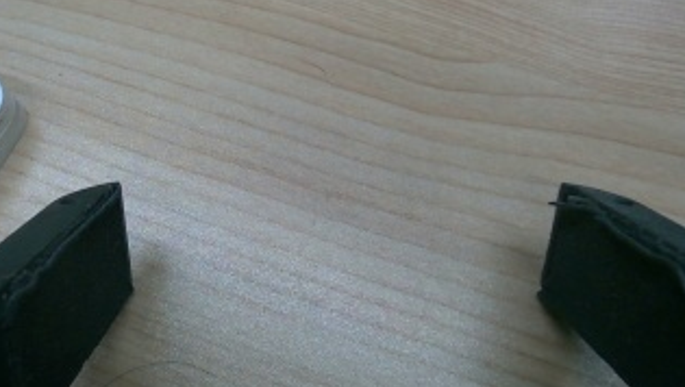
Compute the depth of pixel <103, 370> in camera coordinates. Measure in mm.
88
Compute the depth of pixel <609, 148> in camera coordinates. Measure in mm.
120
Compute the depth of pixel <551, 357> in camera coordinates. Measure in mm.
98
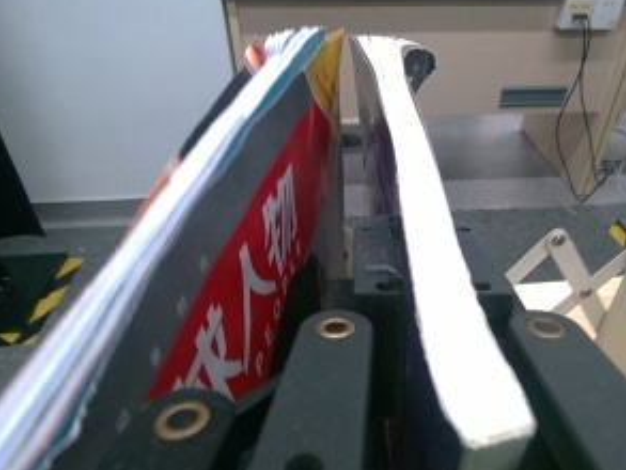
Compute the depth of pixel <30, 139> in camera coordinates. Measure in mm.
1496
Compute the depth of pixel <30, 283> in camera coordinates. Measure in mm.
1446
Compute the depth of pixel <575, 116> in camera coordinates. Measure in mm.
1474
